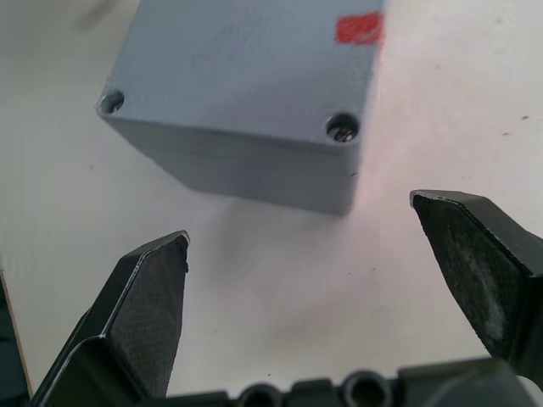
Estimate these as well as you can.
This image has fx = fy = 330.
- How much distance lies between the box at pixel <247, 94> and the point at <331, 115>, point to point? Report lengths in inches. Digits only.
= 0.8
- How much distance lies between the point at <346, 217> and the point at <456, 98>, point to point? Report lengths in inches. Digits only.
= 2.7
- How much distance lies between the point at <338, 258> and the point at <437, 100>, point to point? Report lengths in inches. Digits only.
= 3.0
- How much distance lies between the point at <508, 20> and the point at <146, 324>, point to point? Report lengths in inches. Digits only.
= 7.2
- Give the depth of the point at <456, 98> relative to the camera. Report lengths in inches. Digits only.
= 5.2
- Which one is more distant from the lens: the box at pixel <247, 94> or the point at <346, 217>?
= point at <346, 217>
